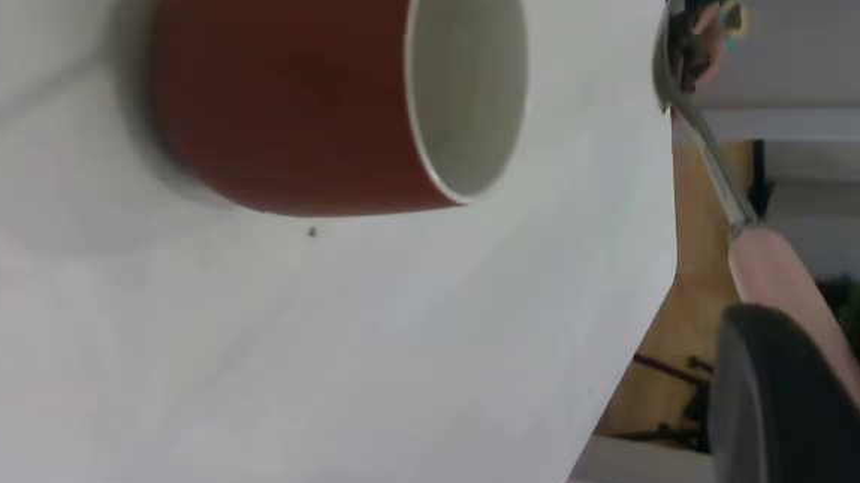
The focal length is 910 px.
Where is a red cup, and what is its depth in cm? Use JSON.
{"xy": [338, 53], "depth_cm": 22.7}
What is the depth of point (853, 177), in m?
3.52
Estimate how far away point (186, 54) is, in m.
0.25
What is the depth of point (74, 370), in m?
0.26
